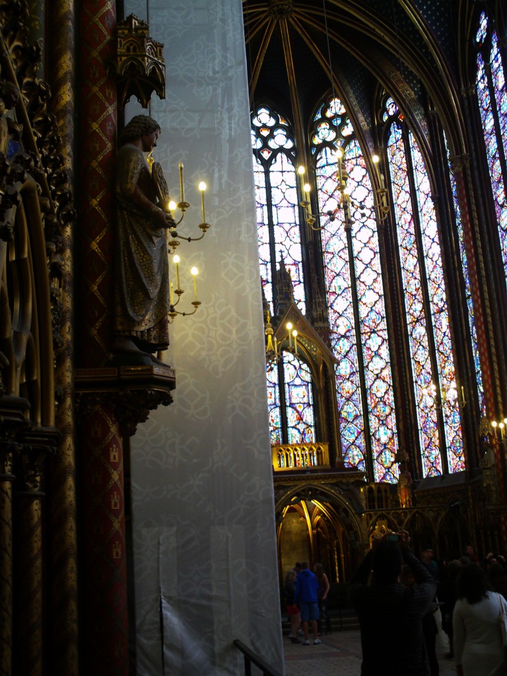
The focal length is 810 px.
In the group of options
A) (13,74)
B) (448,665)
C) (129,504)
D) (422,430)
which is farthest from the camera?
(422,430)

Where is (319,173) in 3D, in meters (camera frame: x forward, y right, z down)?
(22.34, 1.83, -4.54)

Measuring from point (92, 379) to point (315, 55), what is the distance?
17884 mm

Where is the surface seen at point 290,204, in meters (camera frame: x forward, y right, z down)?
(22.38, 1.03, -3.69)

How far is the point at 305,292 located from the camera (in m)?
21.5

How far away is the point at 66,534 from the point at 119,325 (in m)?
1.21

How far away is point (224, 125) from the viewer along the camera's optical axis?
20.4ft

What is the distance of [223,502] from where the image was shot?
5449mm

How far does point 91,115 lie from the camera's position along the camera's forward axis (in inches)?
205

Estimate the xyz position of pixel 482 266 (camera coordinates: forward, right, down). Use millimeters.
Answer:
(16641, 4710, -1470)

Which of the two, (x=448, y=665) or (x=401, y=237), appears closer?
(x=448, y=665)

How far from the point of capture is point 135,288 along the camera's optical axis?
478cm

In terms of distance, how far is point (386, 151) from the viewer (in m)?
21.6

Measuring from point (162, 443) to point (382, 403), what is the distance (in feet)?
50.1

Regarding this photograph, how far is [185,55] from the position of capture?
6.38 meters

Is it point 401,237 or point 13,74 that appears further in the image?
point 401,237

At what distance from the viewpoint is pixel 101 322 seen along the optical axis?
191 inches

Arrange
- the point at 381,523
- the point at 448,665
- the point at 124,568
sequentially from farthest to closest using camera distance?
the point at 381,523
the point at 448,665
the point at 124,568

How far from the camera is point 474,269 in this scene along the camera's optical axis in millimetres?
16797

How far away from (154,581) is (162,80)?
321cm

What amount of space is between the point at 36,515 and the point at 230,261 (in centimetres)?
251

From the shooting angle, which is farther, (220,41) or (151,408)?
(220,41)

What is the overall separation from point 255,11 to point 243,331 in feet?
51.9
